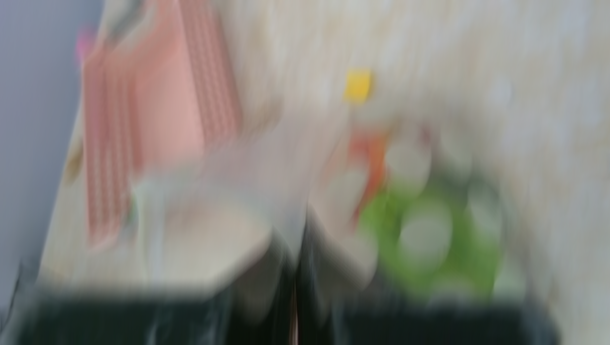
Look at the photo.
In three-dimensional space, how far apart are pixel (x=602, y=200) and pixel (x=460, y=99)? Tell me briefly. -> The 3D distance between pixel (x=602, y=200) and pixel (x=460, y=99) comes to 12.5 centimetres.
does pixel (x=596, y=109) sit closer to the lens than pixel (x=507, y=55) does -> Yep.
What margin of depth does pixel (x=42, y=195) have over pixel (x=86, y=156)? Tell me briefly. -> Behind pixel (x=86, y=156), at a greater camera distance, sits pixel (x=42, y=195), by 22.9 centimetres.
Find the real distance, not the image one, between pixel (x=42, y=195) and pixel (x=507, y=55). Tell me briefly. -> The straight-line distance between pixel (x=42, y=195) and pixel (x=507, y=55) is 80.1 centimetres.
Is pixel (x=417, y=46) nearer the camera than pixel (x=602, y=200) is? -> Nope.
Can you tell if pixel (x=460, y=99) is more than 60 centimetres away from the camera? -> Nope.
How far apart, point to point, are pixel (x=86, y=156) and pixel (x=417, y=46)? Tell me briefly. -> The 3D distance between pixel (x=86, y=156) and pixel (x=417, y=46) comes to 42.2 centimetres.
